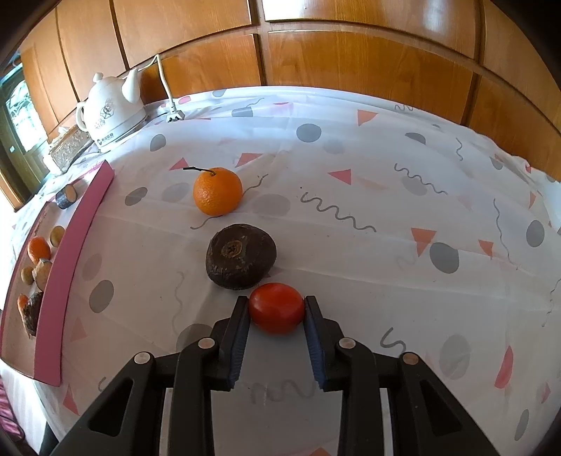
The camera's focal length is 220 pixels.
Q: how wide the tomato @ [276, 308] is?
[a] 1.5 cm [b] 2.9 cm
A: b
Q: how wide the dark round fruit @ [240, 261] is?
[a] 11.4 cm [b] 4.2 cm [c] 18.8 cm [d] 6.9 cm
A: b
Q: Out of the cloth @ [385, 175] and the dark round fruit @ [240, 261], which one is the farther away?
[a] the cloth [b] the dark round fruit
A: a
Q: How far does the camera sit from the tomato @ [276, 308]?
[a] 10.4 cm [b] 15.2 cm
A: a
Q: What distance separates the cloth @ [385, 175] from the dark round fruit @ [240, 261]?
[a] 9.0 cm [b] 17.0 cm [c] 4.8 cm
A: b
